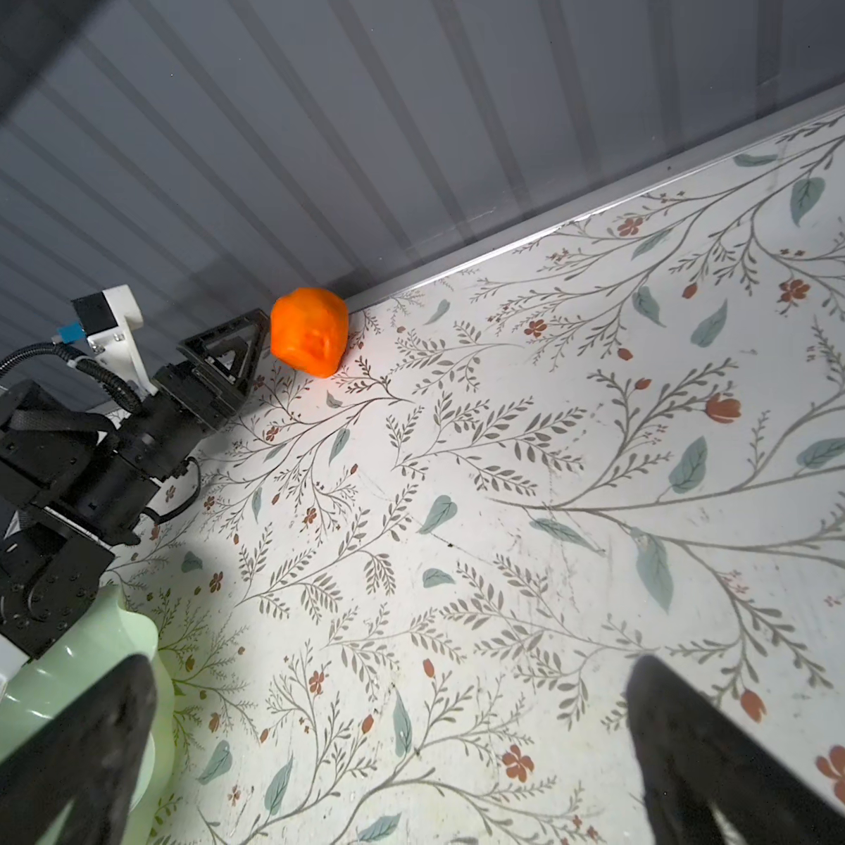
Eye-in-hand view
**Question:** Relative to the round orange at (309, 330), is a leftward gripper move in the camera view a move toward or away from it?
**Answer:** toward

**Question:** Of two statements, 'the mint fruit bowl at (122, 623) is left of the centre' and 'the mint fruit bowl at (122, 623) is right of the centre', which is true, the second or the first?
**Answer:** the first

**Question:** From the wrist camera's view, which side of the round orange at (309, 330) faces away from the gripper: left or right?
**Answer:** left

